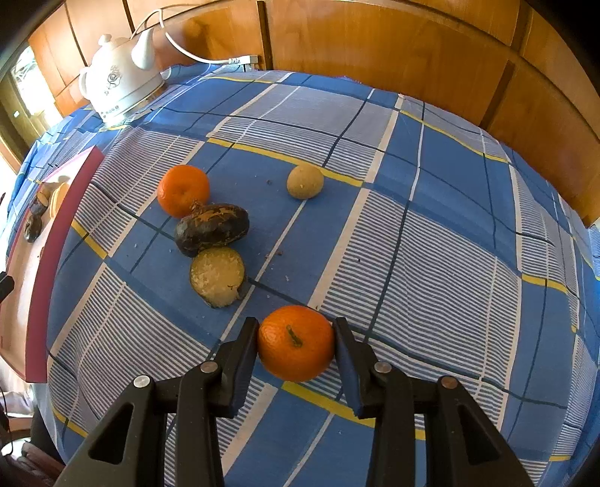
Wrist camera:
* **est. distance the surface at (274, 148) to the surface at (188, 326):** 16.9 cm
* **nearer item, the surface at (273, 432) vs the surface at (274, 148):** the surface at (273, 432)
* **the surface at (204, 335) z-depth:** 13.2 cm
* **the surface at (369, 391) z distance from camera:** 6.8 cm
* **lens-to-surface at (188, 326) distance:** 13.4 cm
